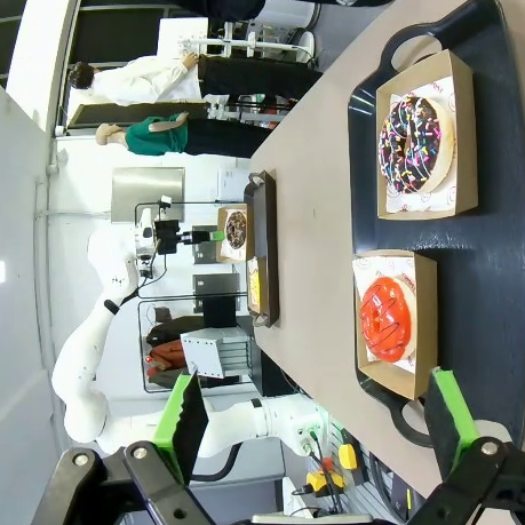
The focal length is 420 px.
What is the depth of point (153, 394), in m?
4.21
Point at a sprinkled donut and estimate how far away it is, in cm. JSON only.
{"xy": [416, 134], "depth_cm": 35.1}
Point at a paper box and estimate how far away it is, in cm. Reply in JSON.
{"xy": [244, 252], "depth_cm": 100.4}
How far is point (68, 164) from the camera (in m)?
3.91
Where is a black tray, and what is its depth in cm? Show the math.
Position in the image: (264, 228)
Opposite edges: (258, 173), (265, 326)
Span in the image = √((265 - 258)² + (326 - 173)²) = 153 px
Actual span ≈ 40.0 cm
Distance from the camera = focal length · actual span / span in the image = 420 · 40.0 / 153 = 109.8 cm
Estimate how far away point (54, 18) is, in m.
3.44
